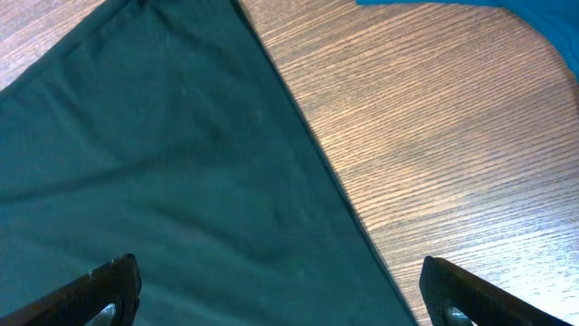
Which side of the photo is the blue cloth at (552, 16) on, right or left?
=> right
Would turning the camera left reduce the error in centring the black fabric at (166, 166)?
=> yes
